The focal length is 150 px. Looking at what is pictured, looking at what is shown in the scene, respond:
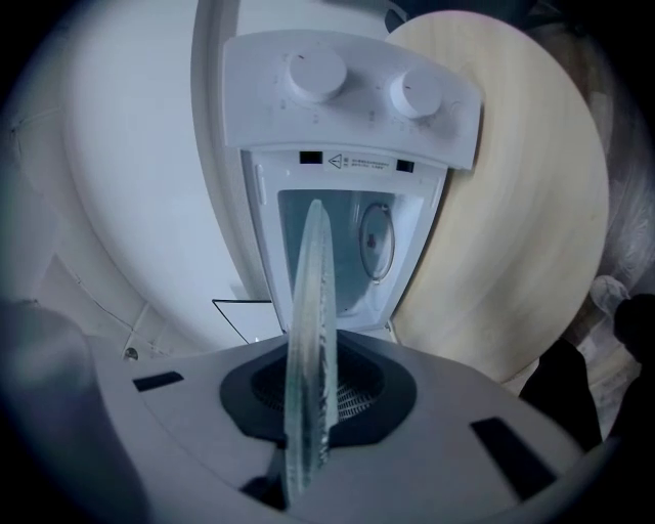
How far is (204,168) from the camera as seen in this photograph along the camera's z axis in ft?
1.871

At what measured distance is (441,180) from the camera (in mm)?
157

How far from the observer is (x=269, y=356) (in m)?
0.069

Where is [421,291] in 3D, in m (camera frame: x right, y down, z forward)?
(0.163, 0.058, 0.244)

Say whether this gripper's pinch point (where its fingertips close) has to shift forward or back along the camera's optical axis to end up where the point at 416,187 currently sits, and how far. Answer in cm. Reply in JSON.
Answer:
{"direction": "forward", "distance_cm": 5.5}

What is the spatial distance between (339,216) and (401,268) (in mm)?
262

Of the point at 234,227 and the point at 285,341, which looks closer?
the point at 285,341

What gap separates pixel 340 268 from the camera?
50.3cm

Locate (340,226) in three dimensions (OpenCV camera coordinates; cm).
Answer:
(3.7, -9.5, 46.0)

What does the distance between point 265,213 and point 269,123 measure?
0.090 m

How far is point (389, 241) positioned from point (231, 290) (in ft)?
4.247

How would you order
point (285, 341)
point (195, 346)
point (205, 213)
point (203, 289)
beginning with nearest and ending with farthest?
point (285, 341) → point (205, 213) → point (203, 289) → point (195, 346)

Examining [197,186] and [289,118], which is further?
[197,186]

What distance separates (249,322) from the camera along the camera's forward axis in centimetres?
122.2

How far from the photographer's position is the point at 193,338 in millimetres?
1809

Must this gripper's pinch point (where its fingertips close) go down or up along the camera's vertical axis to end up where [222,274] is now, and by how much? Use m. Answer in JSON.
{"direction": "down", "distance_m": 0.072}

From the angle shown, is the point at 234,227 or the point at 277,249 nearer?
the point at 277,249

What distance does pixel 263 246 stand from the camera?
181 millimetres

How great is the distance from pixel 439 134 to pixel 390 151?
0.167 feet

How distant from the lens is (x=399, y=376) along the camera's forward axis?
5.5 centimetres

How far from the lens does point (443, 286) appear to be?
0.198m

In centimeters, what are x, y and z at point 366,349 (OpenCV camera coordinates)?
(2.1, 5.0, 7.6)

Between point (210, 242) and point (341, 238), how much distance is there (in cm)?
86.0

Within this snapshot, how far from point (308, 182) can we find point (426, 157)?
0.119m

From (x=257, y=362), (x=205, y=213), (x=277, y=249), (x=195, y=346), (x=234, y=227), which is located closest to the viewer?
(x=257, y=362)

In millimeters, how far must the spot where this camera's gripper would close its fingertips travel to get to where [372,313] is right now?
269

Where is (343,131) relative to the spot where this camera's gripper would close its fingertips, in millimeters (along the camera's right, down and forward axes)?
(19, -151, -7)
